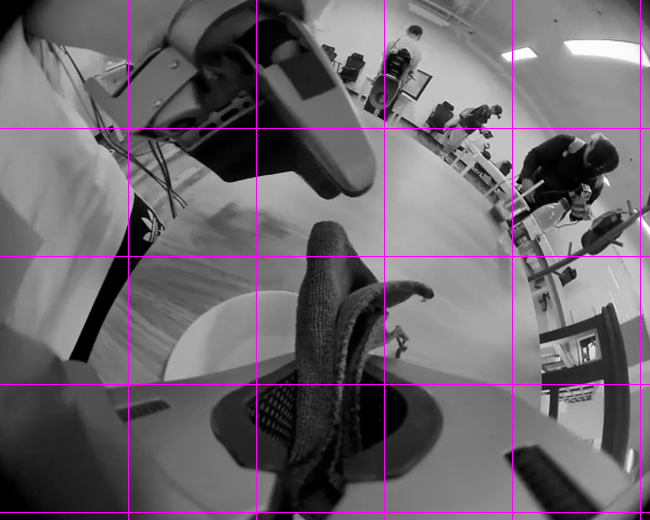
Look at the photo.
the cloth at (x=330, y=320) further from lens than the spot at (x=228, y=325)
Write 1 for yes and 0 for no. 0
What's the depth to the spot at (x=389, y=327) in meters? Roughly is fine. 0.15 m
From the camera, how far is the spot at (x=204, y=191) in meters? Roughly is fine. 0.16 m
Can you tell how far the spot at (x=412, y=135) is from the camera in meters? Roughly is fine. 3.23 m
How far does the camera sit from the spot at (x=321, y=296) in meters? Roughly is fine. 0.07 m
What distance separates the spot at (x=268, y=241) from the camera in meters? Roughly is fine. 0.15 m
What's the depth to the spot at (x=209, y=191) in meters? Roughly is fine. 0.16 m
